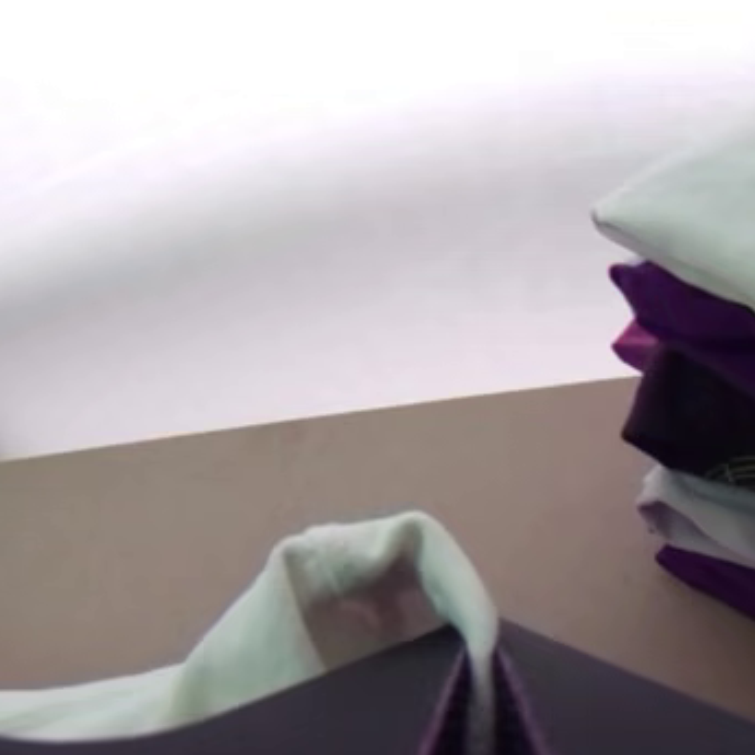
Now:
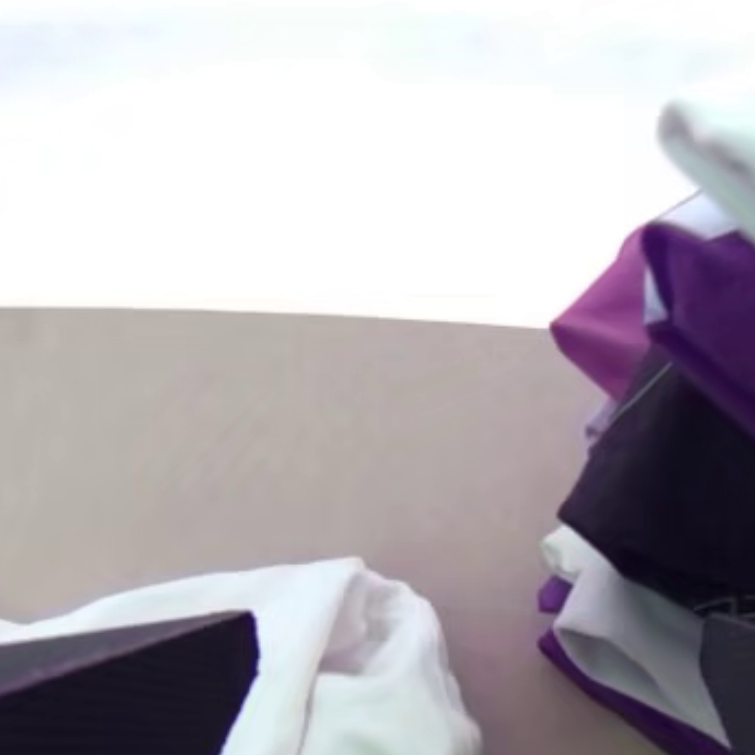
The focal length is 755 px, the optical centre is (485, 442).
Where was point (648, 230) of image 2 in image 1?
[613, 270]
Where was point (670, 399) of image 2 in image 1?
[661, 357]
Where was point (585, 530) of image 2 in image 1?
[636, 440]
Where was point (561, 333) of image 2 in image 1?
[618, 349]
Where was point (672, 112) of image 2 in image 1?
[592, 215]
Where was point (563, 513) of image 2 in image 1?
[624, 435]
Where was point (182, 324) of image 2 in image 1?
[407, 415]
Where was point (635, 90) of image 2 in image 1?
hidden
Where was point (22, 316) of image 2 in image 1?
[292, 427]
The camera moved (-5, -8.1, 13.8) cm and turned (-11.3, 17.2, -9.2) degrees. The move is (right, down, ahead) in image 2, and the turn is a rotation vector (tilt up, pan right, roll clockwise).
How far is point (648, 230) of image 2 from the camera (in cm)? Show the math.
In image 1: (613, 270)
Lens distortion: too large to triangulate
Depth by eye ~ 13.2 cm
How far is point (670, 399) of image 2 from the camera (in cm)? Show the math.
In image 1: (661, 357)
Lens distortion: small
With the camera's turn undone = (661, 357) rotated by (11.3, -17.2, 9.2) degrees = (457, 217)
Parallax in x = 457 - 670 = -213 px
Pixels from centre = 457 - 485 = -28 px
Depth = (focal length * move right - pixels from centre * move ahead) / parallax = (755 * (-5) - (-28) * 13.8) / (-213) = (-3775 - (-386.4)) / (-213) = -3388.6 / (-213) = 15.9 cm
